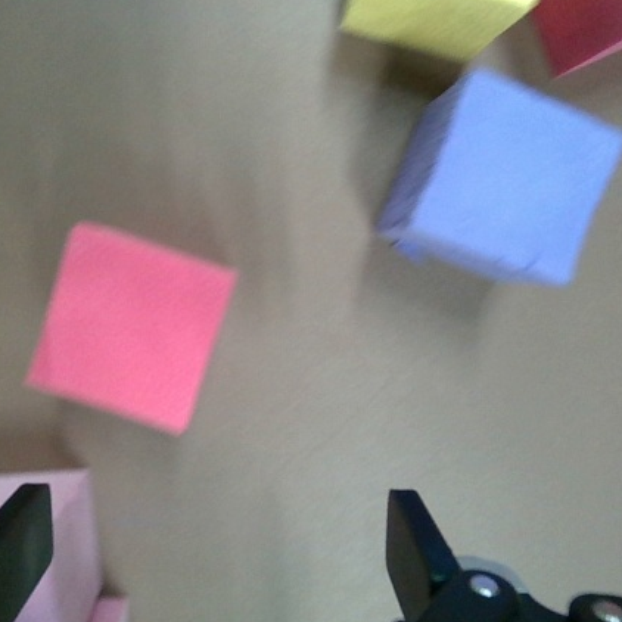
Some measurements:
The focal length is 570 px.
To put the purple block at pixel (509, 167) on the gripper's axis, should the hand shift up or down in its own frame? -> Up.
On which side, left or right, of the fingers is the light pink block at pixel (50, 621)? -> Left.
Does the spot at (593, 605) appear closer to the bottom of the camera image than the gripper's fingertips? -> Yes.
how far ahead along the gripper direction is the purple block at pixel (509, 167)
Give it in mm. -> ~46 mm.
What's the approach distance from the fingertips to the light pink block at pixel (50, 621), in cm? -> ~3.2 cm.
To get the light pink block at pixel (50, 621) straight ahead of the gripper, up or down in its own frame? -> Down.
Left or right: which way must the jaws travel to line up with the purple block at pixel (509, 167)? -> Right.
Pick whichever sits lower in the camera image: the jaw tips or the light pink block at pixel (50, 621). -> The light pink block at pixel (50, 621).
